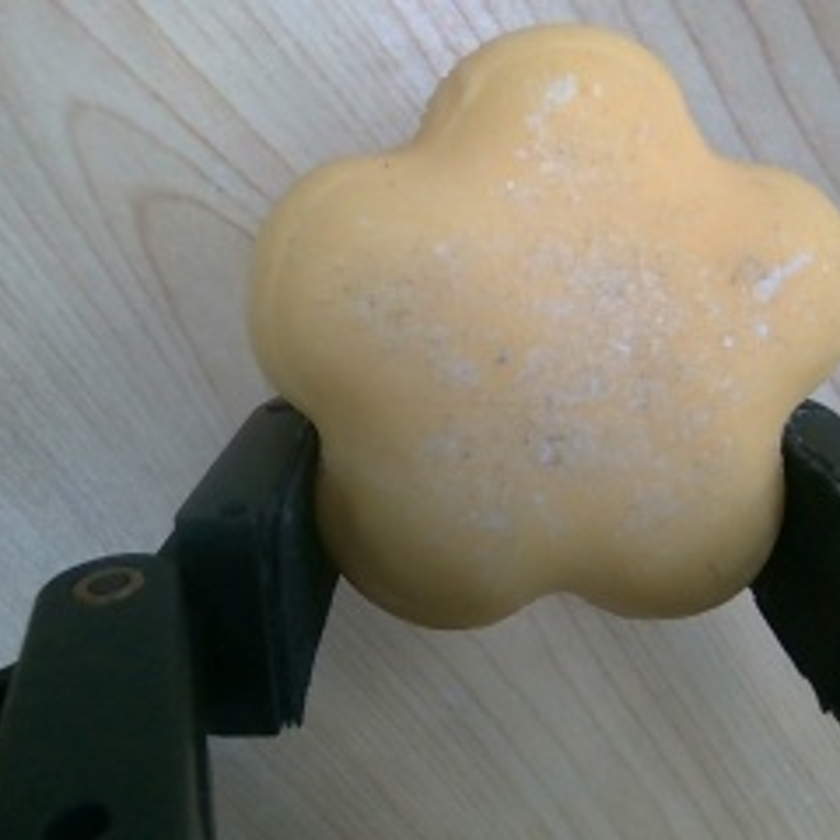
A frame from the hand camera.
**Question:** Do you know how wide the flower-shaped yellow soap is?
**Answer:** 5.8 cm

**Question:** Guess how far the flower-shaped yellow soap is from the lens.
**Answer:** 6.9 cm

